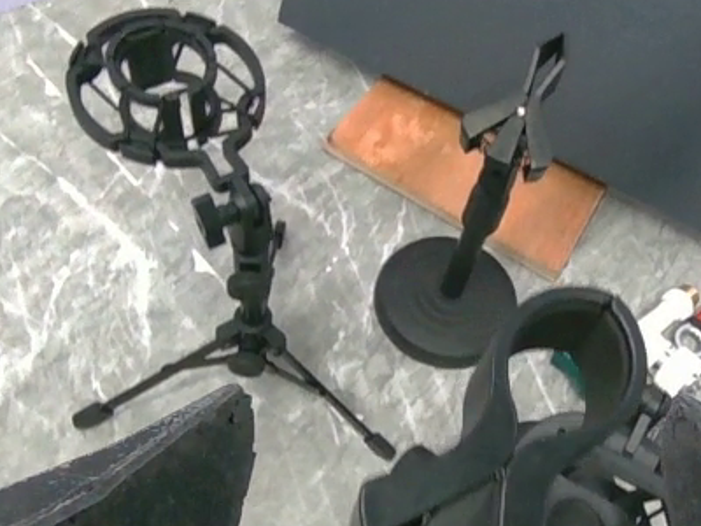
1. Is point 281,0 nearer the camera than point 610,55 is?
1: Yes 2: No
2
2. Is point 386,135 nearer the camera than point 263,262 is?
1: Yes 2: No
2
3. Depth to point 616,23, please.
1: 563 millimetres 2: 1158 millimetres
1
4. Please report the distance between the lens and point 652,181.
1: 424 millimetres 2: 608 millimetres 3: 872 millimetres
2
